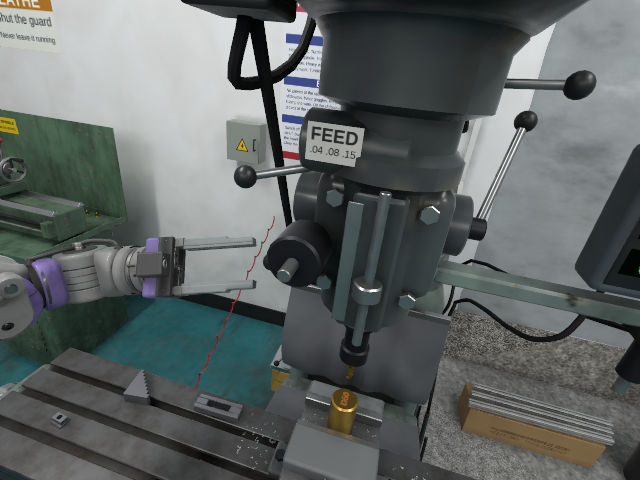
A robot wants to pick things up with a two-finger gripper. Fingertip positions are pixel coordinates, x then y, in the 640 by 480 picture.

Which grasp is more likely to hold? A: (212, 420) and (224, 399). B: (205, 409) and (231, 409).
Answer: A

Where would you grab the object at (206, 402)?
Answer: [[211, 422], [224, 397]]

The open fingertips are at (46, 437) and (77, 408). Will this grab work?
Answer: Yes

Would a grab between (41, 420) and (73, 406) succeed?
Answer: No

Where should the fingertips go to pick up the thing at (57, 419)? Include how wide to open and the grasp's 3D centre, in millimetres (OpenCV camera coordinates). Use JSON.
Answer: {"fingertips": [[44, 429], [76, 412]], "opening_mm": 52, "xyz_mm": [-507, 354, 653]}

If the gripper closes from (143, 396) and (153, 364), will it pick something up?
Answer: No

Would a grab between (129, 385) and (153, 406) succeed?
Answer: Yes

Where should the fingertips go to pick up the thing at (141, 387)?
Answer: [[125, 406], [153, 380]]

